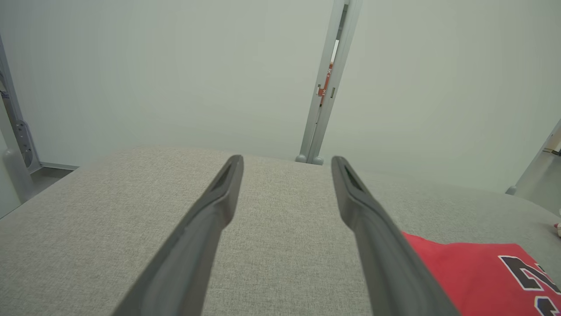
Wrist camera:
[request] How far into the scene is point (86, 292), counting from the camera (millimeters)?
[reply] 183 millimeters
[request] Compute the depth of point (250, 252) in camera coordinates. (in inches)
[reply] 9.7 inches
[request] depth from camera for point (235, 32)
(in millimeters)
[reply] 637 millimeters
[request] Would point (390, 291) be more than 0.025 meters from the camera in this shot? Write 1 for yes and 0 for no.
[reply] 1
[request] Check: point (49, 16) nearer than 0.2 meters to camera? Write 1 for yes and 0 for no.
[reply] 0
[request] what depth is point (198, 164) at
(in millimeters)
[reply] 401 millimeters
